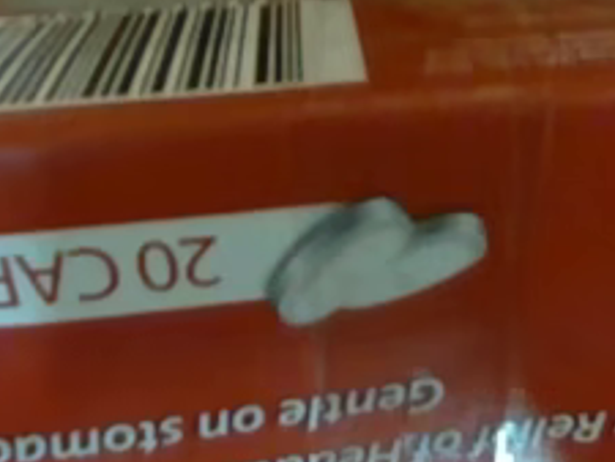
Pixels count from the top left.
Query: What's the camera's distance to the spot at pixel (6, 66) (cm)? Digits only.
Result: 5.4
Query: Report the depth value at the spot at pixel (545, 110). Report lengths in cm. Digits only.
Result: 4.6
Query: How much distance separates the camera from the spot at pixel (277, 389) (cm)? Digits only.
Result: 5.4
Query: Is distance camera to the spot at pixel (362, 446) smaller than 3 cm? Write 1 for yes and 0 for no.
Result: 0
Query: Quick one: depth of the spot at pixel (20, 370) (cm)? Digits only.
Result: 5.2
Query: I'd like the distance from the camera to the spot at pixel (608, 261). Report lengths in cm. Digits only.
Result: 5.1
Query: how far is the spot at pixel (545, 110) from the spot at pixel (277, 389) in real life
Report lengths in cm. Digits only.
Result: 2.3
